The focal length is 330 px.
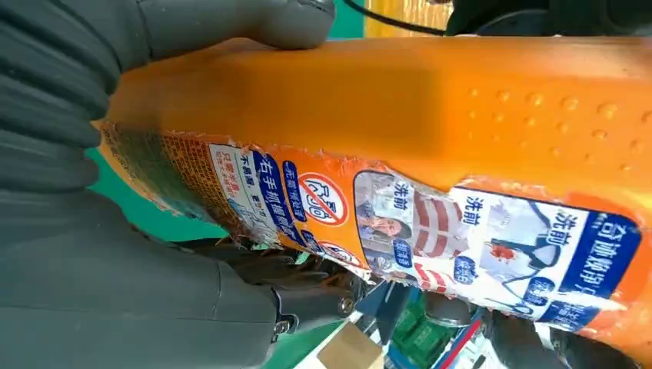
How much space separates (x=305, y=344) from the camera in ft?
2.640

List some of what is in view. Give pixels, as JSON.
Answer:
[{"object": "labelled bottle", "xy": [461, 116]}]
